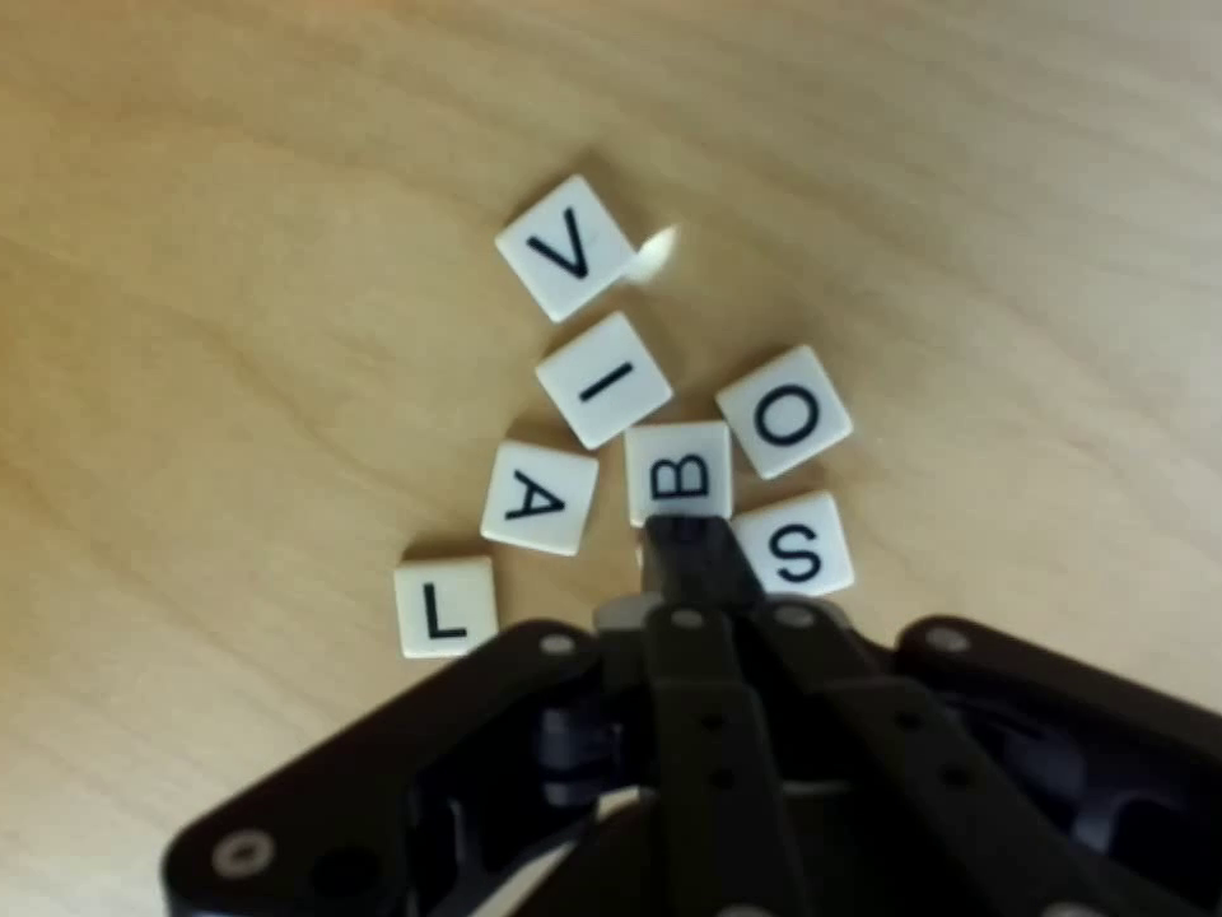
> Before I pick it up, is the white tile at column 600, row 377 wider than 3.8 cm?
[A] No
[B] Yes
A
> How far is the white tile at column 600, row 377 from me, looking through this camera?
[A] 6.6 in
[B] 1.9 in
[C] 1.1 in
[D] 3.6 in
A
